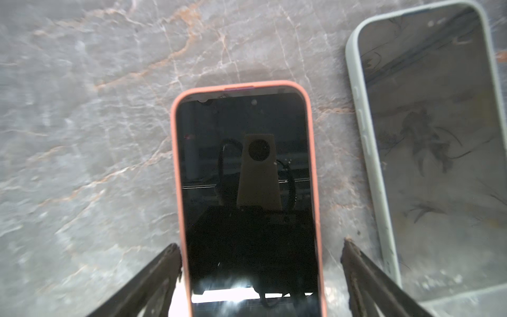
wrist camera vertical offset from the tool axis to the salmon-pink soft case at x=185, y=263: down 6mm
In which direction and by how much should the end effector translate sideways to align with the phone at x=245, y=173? left 6mm
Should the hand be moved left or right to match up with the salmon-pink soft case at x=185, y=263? left
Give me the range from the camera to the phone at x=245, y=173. around 98mm
